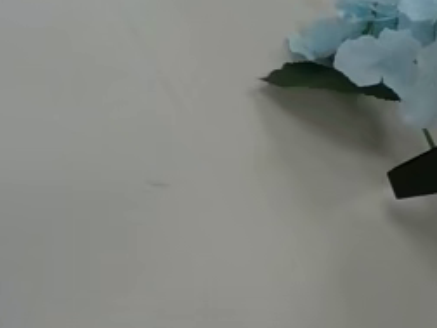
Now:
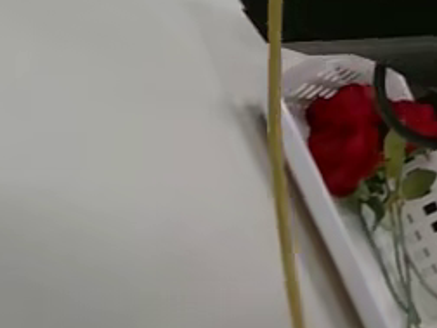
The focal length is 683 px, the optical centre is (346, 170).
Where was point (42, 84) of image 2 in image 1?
hidden
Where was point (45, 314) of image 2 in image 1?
[422, 240]
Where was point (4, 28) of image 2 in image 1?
hidden
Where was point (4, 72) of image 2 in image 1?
hidden
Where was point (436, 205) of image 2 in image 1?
out of view
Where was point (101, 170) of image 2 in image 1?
hidden
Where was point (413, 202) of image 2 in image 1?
out of view
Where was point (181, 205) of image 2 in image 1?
out of view
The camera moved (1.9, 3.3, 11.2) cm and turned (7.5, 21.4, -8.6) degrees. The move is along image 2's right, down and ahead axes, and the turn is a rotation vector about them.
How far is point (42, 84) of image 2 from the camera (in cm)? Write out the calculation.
In image 1: hidden, so can't triangulate
Depth by eye ≈ 44.3 cm
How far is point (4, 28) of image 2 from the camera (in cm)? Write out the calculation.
In image 1: hidden, so can't triangulate
Depth by eye ≈ 43.6 cm
